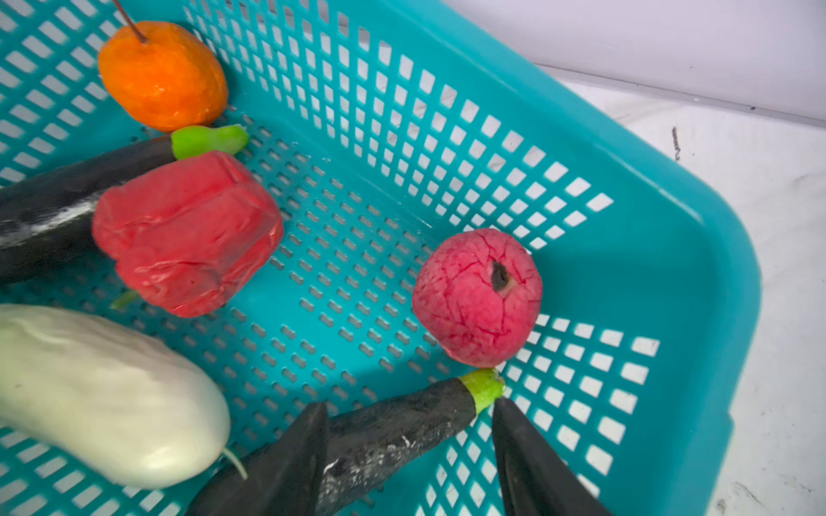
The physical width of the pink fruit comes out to 2.4 inches.
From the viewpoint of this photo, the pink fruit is 5.2 inches away.
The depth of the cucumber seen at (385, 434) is 5.7 inches.
